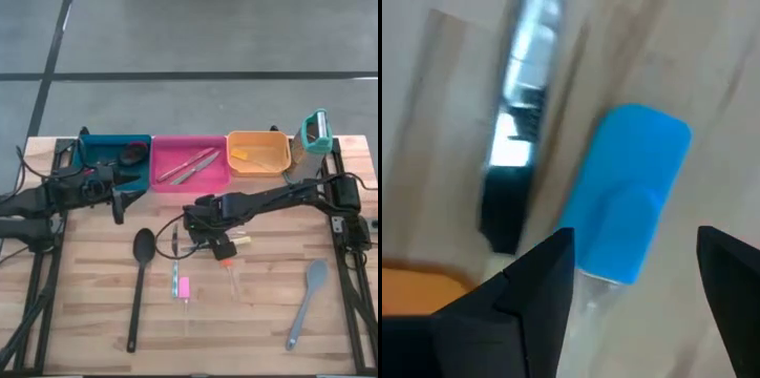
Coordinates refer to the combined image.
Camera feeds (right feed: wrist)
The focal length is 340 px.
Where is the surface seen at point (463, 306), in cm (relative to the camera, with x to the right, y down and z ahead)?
(-1.9, 2.1, 6.3)

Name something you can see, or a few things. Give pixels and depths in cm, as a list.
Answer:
- blue-handled utensil (628,195): 11.6 cm
- black-and-metal handle (509,179): 11.5 cm

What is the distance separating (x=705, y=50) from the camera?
11.3 centimetres

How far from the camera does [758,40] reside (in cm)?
11.4

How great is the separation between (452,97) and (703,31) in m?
0.09

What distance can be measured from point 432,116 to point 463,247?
0.04m

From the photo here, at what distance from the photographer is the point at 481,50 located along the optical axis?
108 millimetres

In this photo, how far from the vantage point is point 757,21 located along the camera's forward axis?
0.11 m

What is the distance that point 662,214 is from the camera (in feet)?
0.41

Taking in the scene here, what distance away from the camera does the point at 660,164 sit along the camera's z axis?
115 mm

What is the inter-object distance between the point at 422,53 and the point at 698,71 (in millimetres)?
89

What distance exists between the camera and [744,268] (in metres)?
0.07

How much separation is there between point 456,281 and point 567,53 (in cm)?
8.5

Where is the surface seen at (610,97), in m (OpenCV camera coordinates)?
(0.014, -0.031, 0.114)

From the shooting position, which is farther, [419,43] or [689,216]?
[689,216]

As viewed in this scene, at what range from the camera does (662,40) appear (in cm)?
11.1
